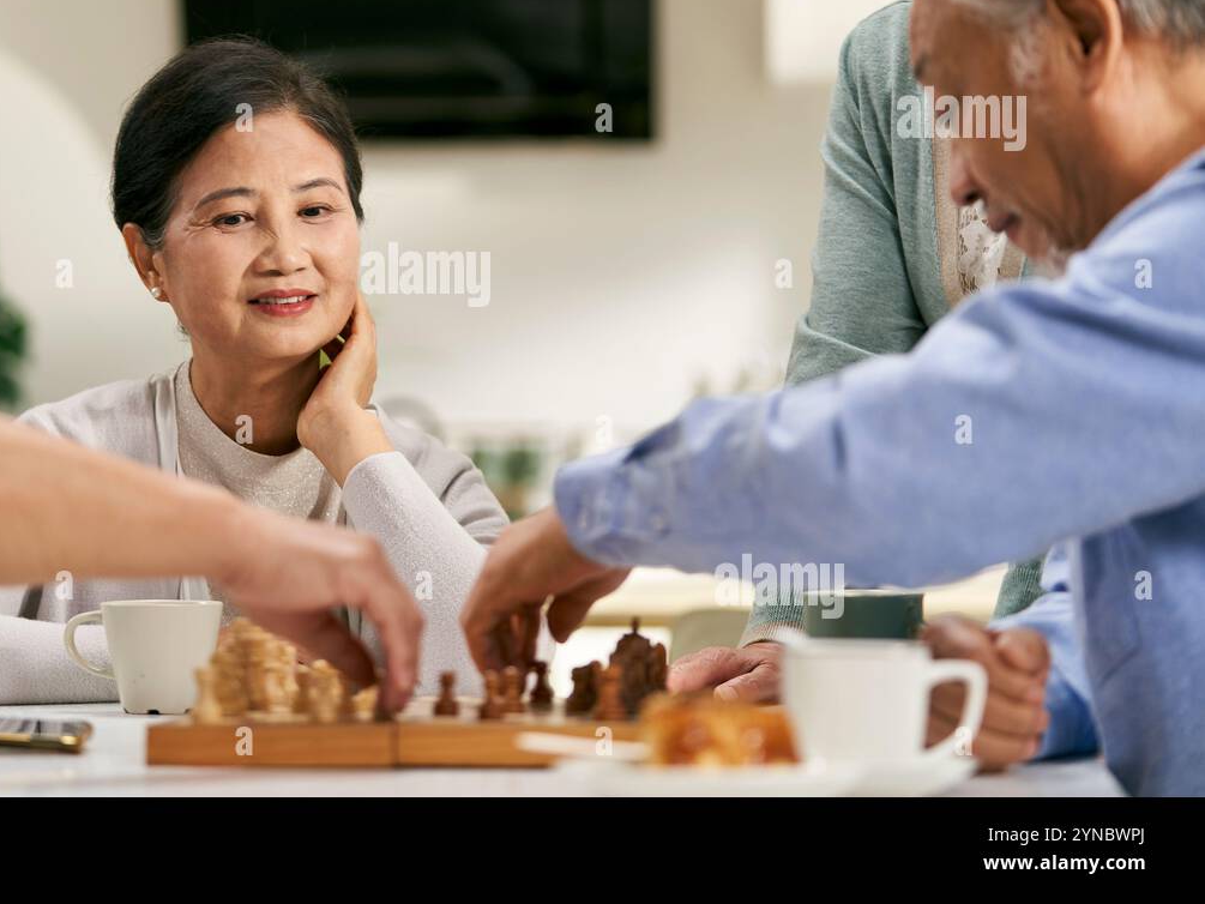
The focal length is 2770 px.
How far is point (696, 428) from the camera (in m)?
1.481
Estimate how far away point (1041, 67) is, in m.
1.531
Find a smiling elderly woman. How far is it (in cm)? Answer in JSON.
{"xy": [239, 391], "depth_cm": 222.5}
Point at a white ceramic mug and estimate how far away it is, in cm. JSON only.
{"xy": [872, 698], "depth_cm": 139.9}
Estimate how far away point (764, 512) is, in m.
1.441
